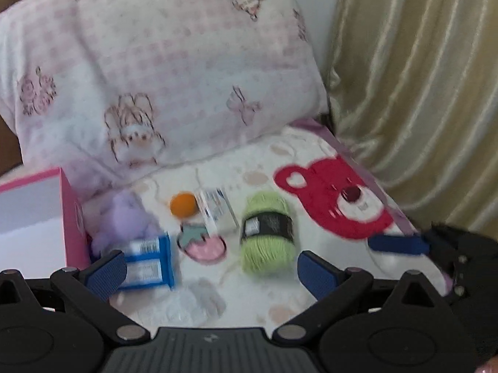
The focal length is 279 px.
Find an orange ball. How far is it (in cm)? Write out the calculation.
Pixel: (183, 204)
Opposite edges: (177, 193), (189, 218)
Apparent size = √((189 - 177)² + (218 - 193)²) = 28 px
True size ≈ 4.2 cm
Depth = focal length × true size / apparent size = 279 × 4.2 / 28 = 41.9 cm
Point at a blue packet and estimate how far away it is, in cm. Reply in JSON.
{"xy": [151, 267], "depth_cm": 36.4}
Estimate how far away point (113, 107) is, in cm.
43.6
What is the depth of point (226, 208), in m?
0.439
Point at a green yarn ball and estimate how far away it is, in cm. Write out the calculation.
Pixel: (267, 241)
Opposite edges: (240, 236), (293, 231)
Apparent size = √((293 - 240)² + (236 - 231)²) = 53 px
True size ≈ 7.2 cm
Depth = focal length × true size / apparent size = 279 × 7.2 / 53 = 37.9 cm
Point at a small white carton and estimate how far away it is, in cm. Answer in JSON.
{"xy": [217, 208], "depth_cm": 43.1}
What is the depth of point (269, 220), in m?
0.360
